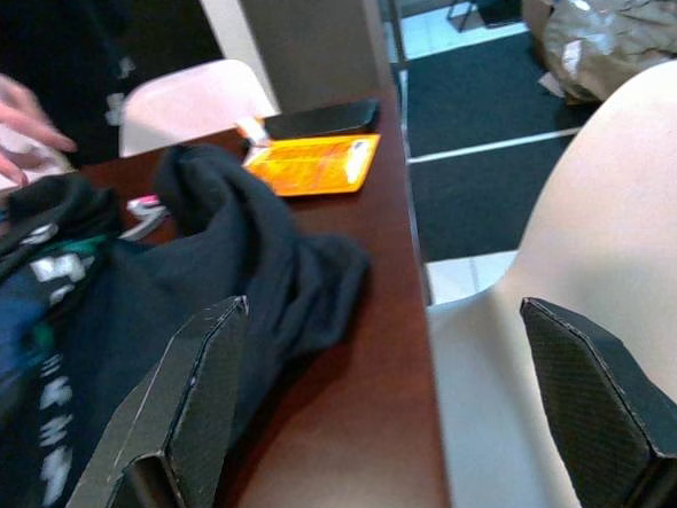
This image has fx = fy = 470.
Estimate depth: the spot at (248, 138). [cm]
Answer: 57.6 cm
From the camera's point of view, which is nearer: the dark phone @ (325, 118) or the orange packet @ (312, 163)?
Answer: the orange packet
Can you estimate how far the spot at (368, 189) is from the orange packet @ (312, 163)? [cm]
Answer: 9.2 cm
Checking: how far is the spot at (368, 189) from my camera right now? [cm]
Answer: 43.0 cm
